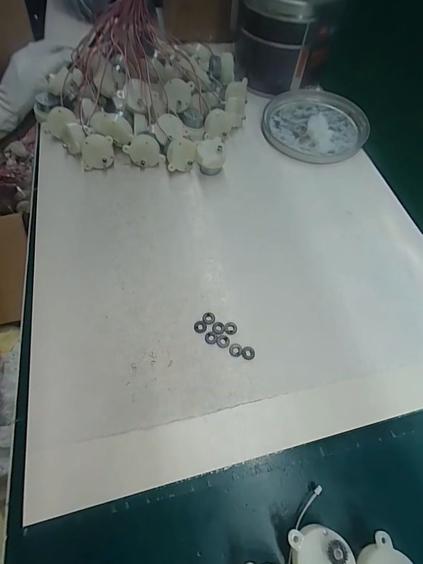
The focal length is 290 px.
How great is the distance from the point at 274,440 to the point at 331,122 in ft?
1.247

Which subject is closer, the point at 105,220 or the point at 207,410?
the point at 207,410

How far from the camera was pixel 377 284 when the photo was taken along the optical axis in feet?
0.871

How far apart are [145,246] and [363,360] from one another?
0.218m

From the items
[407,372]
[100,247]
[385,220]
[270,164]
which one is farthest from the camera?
[270,164]

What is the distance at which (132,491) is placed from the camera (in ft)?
0.621

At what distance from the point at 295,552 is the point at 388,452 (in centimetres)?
9.6

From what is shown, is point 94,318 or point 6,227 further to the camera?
point 6,227

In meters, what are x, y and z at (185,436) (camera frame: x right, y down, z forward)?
(-0.019, 0.110, 0.205)

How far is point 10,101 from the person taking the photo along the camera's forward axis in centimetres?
34.7

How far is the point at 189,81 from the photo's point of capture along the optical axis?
12.19 inches

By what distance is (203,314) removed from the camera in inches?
9.75

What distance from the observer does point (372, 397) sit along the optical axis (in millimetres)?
223

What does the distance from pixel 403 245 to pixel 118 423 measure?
0.307m

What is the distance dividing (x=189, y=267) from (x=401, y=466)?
223 millimetres

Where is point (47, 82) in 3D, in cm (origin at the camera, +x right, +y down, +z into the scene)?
(-18.9, -23.1, 33.2)

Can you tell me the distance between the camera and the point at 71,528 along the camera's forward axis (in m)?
0.180

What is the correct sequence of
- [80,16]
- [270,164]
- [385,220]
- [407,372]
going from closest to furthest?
1. [407,372]
2. [385,220]
3. [270,164]
4. [80,16]

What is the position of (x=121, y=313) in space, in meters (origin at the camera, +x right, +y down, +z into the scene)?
(-0.076, 0.026, 0.242)

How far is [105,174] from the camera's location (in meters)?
0.319

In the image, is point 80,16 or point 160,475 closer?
point 160,475

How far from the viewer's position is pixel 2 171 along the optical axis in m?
0.493

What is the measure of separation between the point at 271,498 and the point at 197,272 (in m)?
0.180
